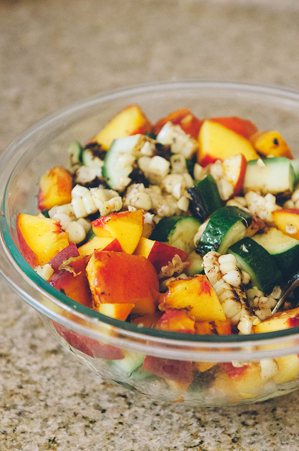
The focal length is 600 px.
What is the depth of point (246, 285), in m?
0.294
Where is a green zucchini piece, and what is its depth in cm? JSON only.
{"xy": [257, 264], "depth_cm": 29.2}
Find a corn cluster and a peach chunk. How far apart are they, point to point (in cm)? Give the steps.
Corn cluster: pixel (230, 289), depth ≈ 27.9 cm
Peach chunk: pixel (123, 281), depth ≈ 25.9 cm
Difference across the image ≈ 4.9 cm
Depth difference = 27.9 − 25.9 = 2.0 cm
Straight-line distance = √(difference across the image² + depth difference²) = √(4.9² + 2.0²) = 5.3 cm
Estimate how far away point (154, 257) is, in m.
0.289
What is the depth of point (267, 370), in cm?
25.0
